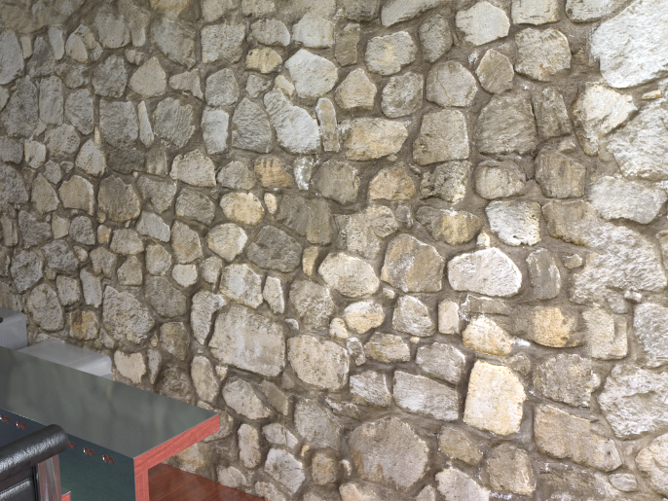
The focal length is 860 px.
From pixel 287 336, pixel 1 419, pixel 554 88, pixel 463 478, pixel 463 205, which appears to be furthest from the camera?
pixel 287 336

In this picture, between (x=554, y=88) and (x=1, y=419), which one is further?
(x=554, y=88)

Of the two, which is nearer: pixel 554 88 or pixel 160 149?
pixel 554 88

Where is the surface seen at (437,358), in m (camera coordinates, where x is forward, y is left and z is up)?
(2.59, -0.30, -0.31)

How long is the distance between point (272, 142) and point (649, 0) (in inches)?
47.9

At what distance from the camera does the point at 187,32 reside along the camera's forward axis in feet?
9.45

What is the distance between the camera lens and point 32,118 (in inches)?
135

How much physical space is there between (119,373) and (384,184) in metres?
1.47

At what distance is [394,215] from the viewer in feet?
8.45

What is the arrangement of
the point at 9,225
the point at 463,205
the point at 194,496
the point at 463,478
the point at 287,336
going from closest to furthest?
the point at 463,205, the point at 463,478, the point at 287,336, the point at 194,496, the point at 9,225

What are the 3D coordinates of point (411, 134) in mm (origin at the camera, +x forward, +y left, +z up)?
(2503, -224, 336)

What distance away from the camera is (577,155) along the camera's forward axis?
225cm

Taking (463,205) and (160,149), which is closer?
(463,205)

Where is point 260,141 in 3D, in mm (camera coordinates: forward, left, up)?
(2803, 241, 357)

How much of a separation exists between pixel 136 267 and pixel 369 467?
3.74 ft

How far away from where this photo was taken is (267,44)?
2710 millimetres

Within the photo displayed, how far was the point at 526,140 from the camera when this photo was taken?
2.32 metres

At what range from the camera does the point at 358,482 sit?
2840 millimetres

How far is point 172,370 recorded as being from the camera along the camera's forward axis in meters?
3.24

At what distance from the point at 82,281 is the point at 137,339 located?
1.15 ft

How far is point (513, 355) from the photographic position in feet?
8.07

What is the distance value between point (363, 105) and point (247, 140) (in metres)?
0.46

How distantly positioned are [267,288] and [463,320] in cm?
70
